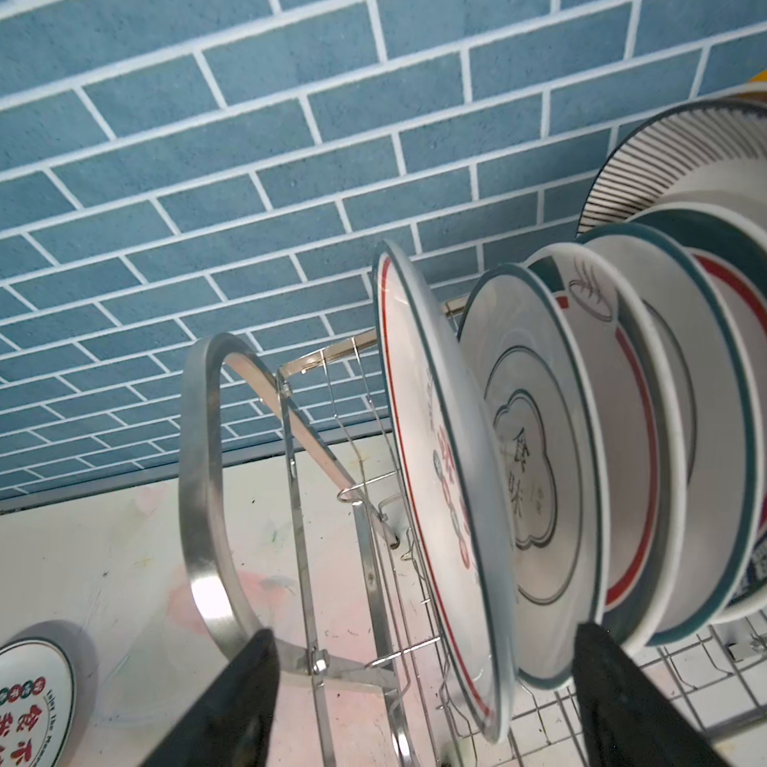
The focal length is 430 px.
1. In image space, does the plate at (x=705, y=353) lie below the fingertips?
No
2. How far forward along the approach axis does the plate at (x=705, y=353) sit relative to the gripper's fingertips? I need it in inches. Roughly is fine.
3 inches
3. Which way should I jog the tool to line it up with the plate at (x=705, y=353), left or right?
Right
